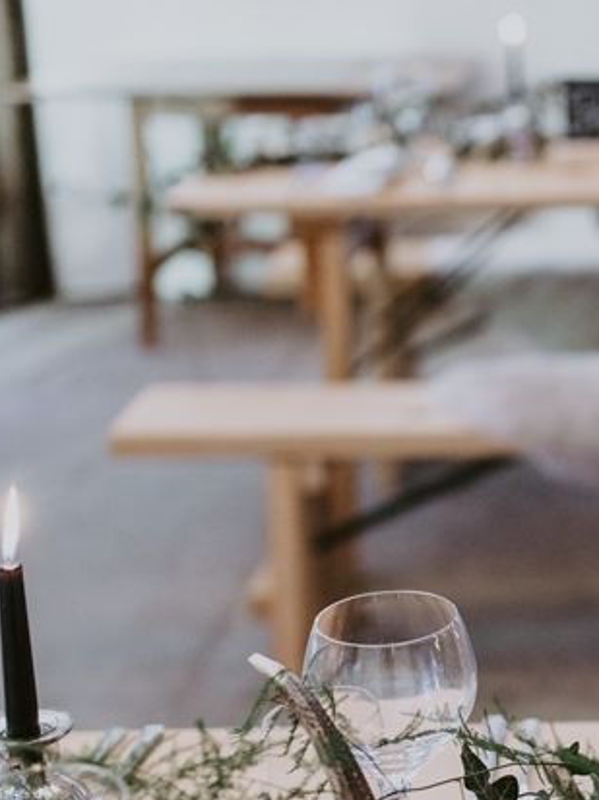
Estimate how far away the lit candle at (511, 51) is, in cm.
407.4
